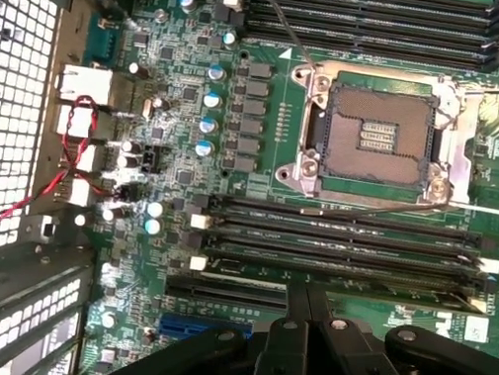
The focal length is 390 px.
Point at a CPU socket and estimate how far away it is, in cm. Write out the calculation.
Position in the image: (401, 140)
Edges: (301, 127), (464, 147)
Apparent size = √((464 - 301)² + (147 - 127)²) = 164 px
Physical size ≈ 8.6 cm
Depth = focal length · physical size / apparent size = 390 · 8.6 / 164 = 20.5 cm
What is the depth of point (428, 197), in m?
0.208
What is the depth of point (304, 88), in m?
0.216
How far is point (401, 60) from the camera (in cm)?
21.6
